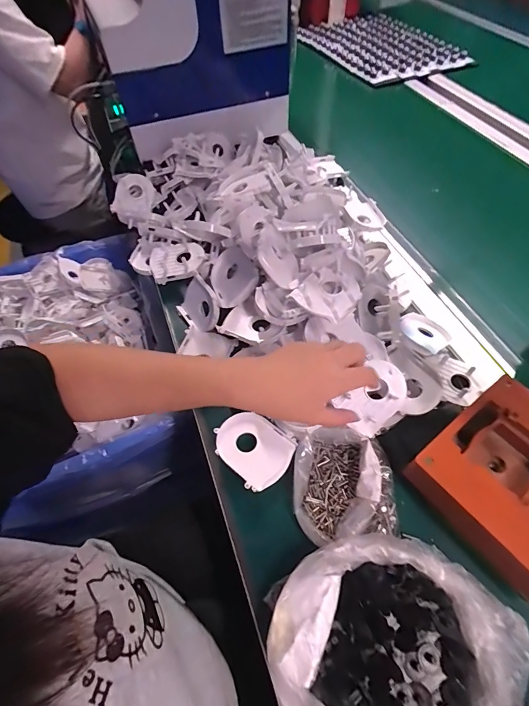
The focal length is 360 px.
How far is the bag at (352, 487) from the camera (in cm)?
37.7
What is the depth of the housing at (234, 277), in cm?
49.0
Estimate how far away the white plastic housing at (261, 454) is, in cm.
40.6
